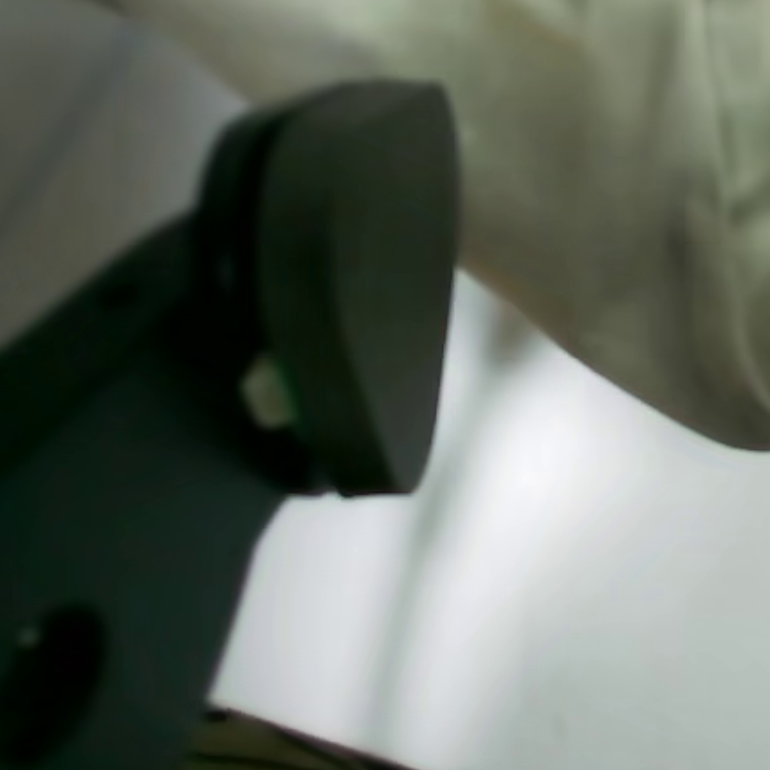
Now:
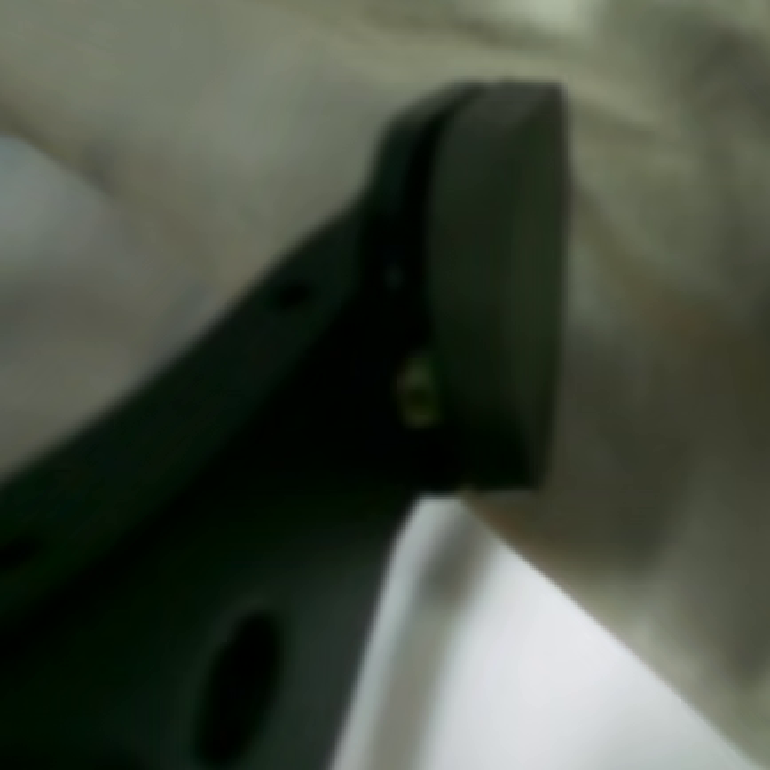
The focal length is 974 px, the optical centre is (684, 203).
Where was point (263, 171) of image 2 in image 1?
out of view
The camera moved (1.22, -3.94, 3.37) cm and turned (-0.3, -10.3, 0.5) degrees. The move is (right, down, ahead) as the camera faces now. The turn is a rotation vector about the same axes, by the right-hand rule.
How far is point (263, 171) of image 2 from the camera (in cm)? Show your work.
In image 1: out of view, so can't triangulate
Depth ≈ 13.9 cm
